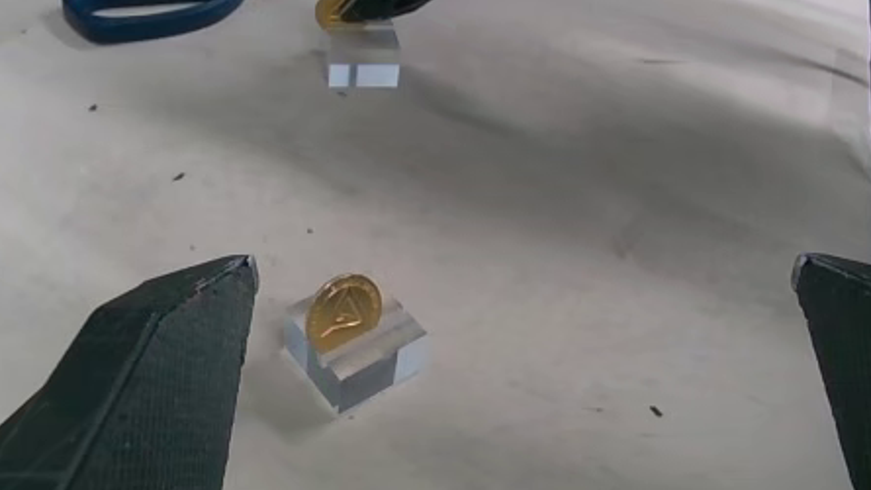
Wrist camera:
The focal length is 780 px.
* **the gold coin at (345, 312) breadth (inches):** 0.9
